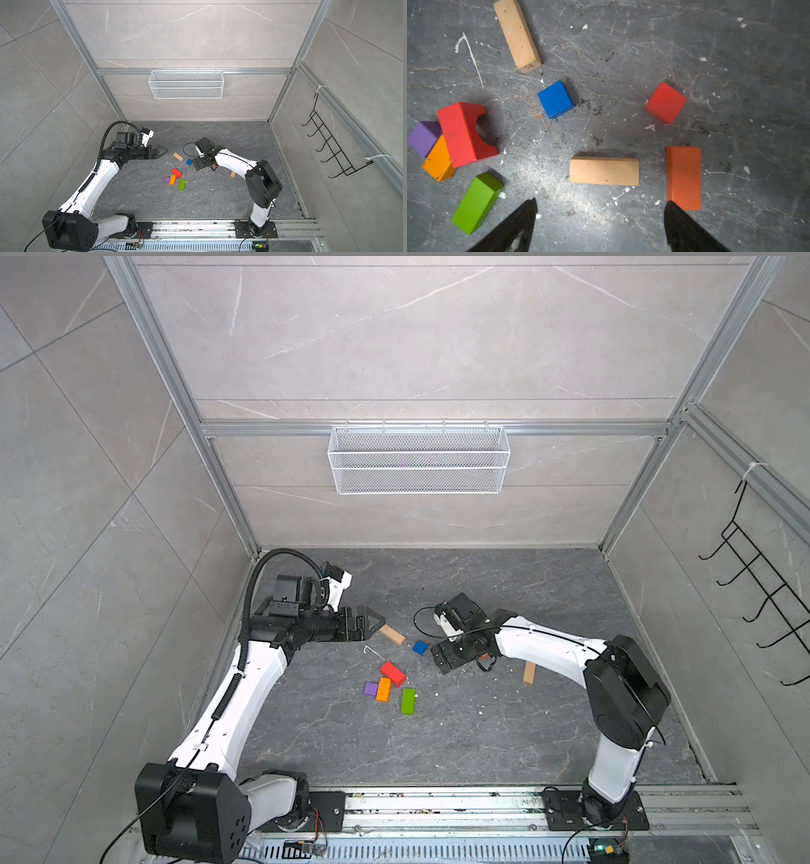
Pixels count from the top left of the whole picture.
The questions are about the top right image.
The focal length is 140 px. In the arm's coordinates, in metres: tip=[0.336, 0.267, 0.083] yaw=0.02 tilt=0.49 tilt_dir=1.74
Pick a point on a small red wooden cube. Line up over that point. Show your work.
Small red wooden cube: at (665, 102)
Going straight down, the gripper lands at: (602, 177)
Offset right in the image ≈ 0.065 m
Offset up in the image ≈ 0.074 m
Image right, in the arm's axes = (cos(yaw), sin(yaw)) = (cos(0.02), sin(0.02)) = (1.000, 0.020)
Image up, in the arm's axes = (-sin(yaw), cos(yaw)) = (-0.020, 1.000)
Move = offset right × image right + offset up × image up = 0.065 × (1.000, 0.020) + 0.074 × (-0.020, 1.000) = (0.064, 0.075) m
New position = tip + move = (0.336, 0.267) + (0.064, 0.075) = (0.400, 0.342) m
Distance to move = √(0.064² + 0.075²) = 0.099 m
Already lined up (within 0.02 m)? 0.099 ≥ 0.02, so no
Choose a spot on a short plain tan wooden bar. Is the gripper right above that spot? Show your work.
Short plain tan wooden bar: at (604, 171)
Going straight down, the gripper lands at: (602, 177)
Offset right in the image ≈ 0.002 m
Offset up in the image ≈ 0.006 m
Image right, in the arm's axes = (cos(yaw), sin(yaw)) = (cos(0.02), sin(0.02)) = (1.000, 0.020)
Image up, in the arm's axes = (-sin(yaw), cos(yaw)) = (-0.020, 1.000)
Move = offset right × image right + offset up × image up = 0.002 × (1.000, 0.020) + 0.006 × (-0.020, 1.000) = (0.002, 0.006) m
New position = tip + move = (0.336, 0.267) + (0.002, 0.006) = (0.338, 0.273) m
Distance to move = √(0.002² + 0.006²) = 0.006 m
Lined up (within 0.02 m)? 0.006 < 0.02, so yes
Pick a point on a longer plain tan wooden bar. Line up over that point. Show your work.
Longer plain tan wooden bar: at (517, 35)
Going straight down, the gripper lands at: (602, 177)
Offset right in the image ≈ -0.094 m
Offset up in the image ≈ 0.147 m
Image right, in the arm's axes = (cos(yaw), sin(yaw)) = (cos(0.02), sin(0.02)) = (1.000, 0.020)
Image up, in the arm's axes = (-sin(yaw), cos(yaw)) = (-0.020, 1.000)
Move = offset right × image right + offset up × image up = -0.094 × (1.000, 0.020) + 0.147 × (-0.020, 1.000) = (-0.097, 0.145) m
New position = tip + move = (0.336, 0.267) + (-0.097, 0.145) = (0.239, 0.412) m
Distance to move = √((-0.097)² + 0.145²) = 0.174 m
Already lined up (within 0.02 m)? 0.174 ≥ 0.02, so no
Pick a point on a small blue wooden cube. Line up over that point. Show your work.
Small blue wooden cube: at (556, 99)
Going straight down, the gripper lands at: (602, 177)
Offset right in the image ≈ -0.049 m
Offset up in the image ≈ 0.079 m
Image right, in the arm's axes = (cos(yaw), sin(yaw)) = (cos(0.02), sin(0.02)) = (1.000, 0.020)
Image up, in the arm's axes = (-sin(yaw), cos(yaw)) = (-0.020, 1.000)
Move = offset right × image right + offset up × image up = -0.049 × (1.000, 0.020) + 0.079 × (-0.020, 1.000) = (-0.051, 0.078) m
New position = tip + move = (0.336, 0.267) + (-0.051, 0.078) = (0.285, 0.345) m
Distance to move = √((-0.051)² + 0.078²) = 0.093 m
Already lined up (within 0.02 m)? 0.093 ≥ 0.02, so no
